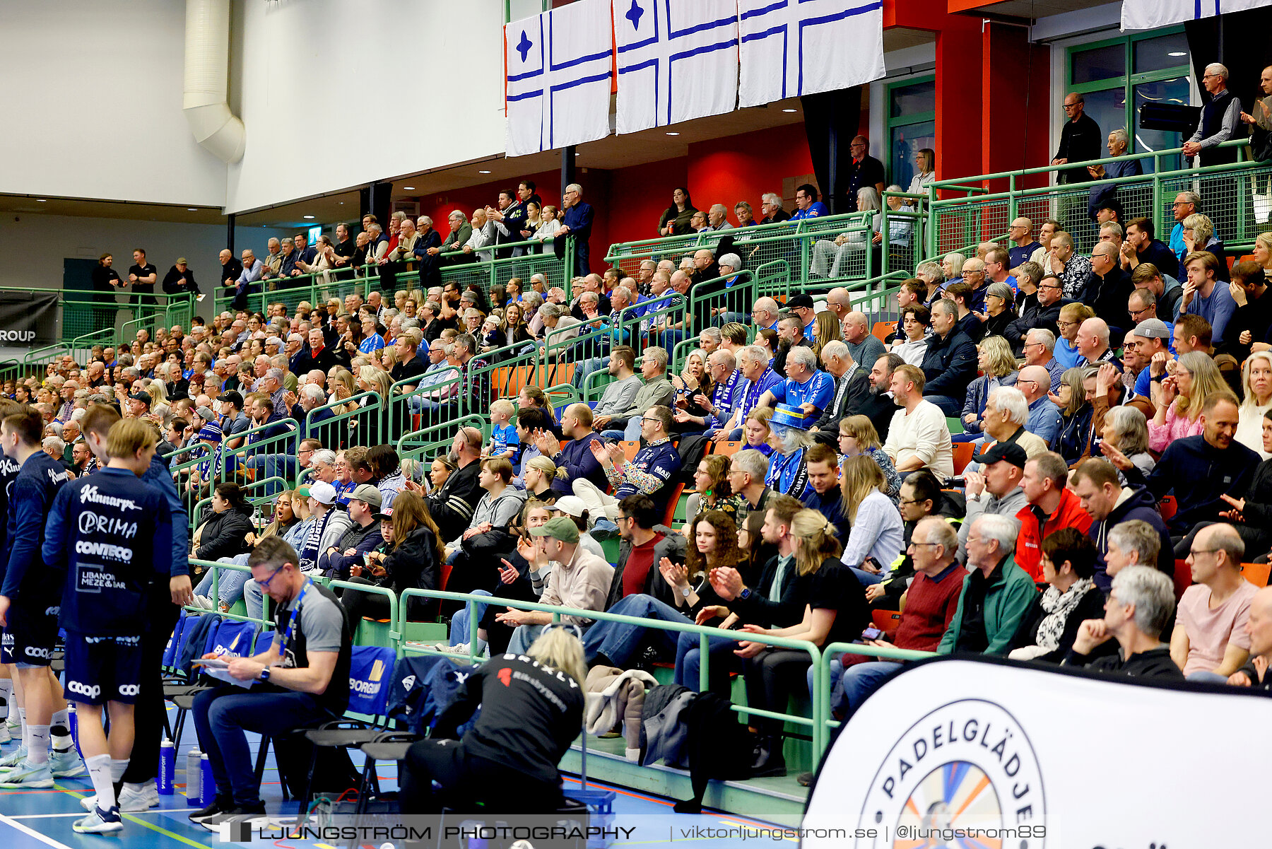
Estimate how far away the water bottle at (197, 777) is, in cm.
720.3
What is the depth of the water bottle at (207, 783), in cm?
730.9
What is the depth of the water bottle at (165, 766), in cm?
744.5
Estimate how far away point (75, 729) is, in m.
8.094
